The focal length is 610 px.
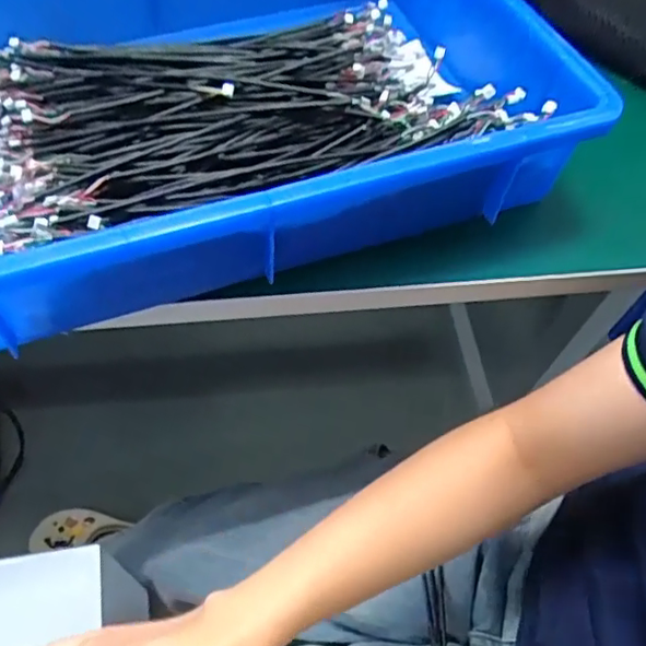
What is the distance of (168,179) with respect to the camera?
1.228 feet

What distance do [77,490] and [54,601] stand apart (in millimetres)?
668

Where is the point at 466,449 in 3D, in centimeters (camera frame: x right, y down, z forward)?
(8.3, 7.5, 36.3)

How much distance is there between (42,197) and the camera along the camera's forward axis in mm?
370

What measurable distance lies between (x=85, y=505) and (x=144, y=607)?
0.495 m

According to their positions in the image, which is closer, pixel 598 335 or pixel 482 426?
pixel 482 426

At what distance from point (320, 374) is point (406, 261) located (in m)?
0.709

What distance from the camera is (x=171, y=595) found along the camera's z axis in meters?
0.576

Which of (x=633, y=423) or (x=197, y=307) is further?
(x=197, y=307)

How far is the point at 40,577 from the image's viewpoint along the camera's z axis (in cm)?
37.6

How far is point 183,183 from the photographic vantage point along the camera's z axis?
0.374 meters

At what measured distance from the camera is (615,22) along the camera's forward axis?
19.12 inches

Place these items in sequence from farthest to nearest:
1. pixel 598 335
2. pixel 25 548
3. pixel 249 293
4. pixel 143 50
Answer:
pixel 25 548
pixel 598 335
pixel 143 50
pixel 249 293

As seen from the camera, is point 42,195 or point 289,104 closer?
point 42,195

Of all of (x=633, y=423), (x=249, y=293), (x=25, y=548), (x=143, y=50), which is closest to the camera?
(x=633, y=423)

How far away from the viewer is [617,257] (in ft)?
1.306

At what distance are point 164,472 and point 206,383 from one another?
172 millimetres

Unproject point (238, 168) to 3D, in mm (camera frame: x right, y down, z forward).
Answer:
(-53, -95, 385)

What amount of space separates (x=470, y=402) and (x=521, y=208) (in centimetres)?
71.5

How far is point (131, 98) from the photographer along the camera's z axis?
0.414 metres

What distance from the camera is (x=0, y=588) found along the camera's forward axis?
37.1 cm

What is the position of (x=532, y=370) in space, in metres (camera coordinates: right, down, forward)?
(0.302, 0.071, 0.915)

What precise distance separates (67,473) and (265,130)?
796 millimetres
